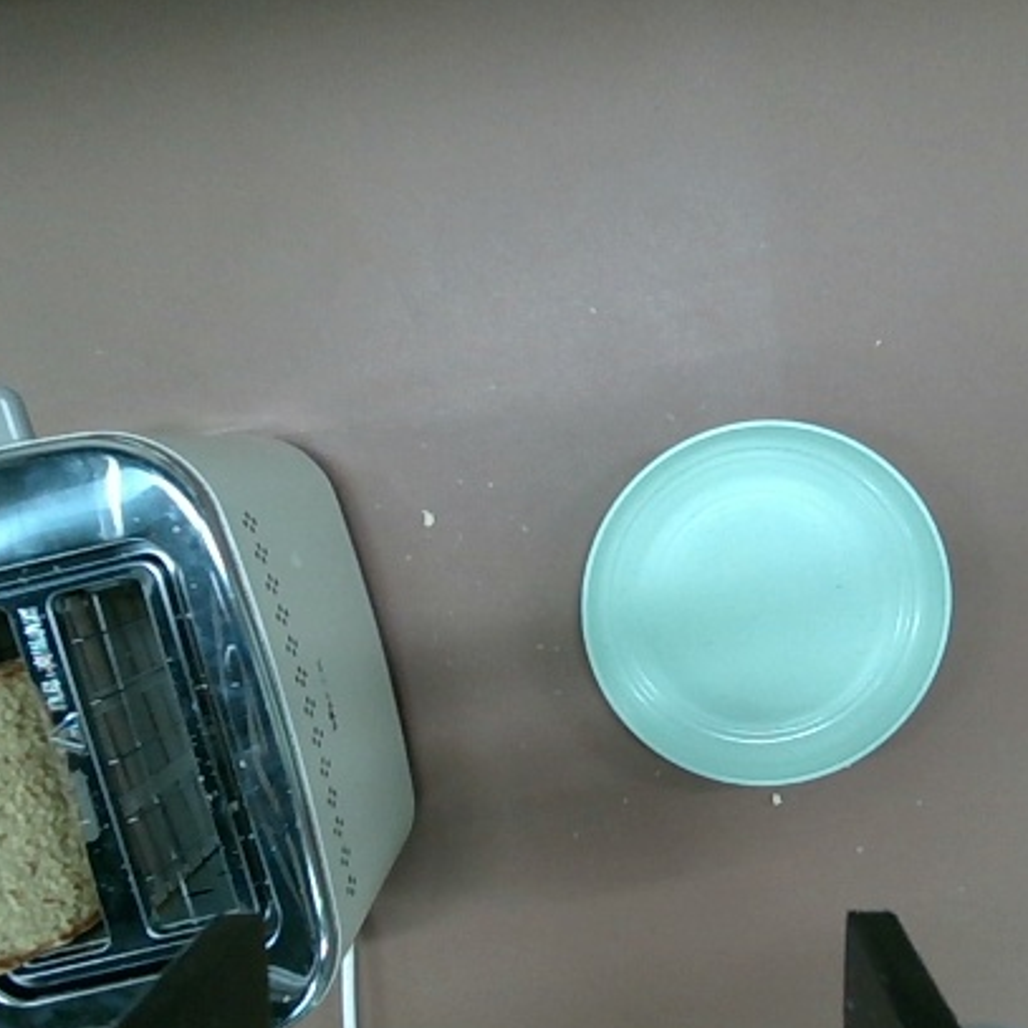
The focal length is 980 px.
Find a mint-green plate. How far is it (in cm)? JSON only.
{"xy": [769, 574], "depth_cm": 54.2}
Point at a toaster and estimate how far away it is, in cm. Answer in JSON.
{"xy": [173, 587], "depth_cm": 36.2}
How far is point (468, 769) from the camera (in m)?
0.560
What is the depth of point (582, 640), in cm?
55.2
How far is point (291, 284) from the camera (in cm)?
52.6
